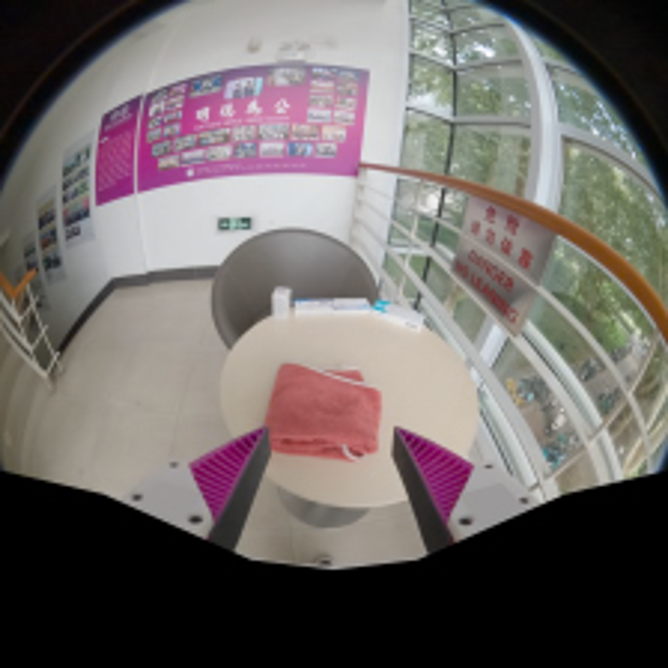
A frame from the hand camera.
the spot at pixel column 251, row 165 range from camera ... 1.865 m.
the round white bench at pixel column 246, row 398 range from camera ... 0.487 m.
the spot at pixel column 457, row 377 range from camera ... 0.584 m.
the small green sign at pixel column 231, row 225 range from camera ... 2.185 m.
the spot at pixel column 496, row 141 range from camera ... 1.574 m.
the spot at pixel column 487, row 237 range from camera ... 0.663 m.
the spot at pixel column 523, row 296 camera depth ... 0.552 m.
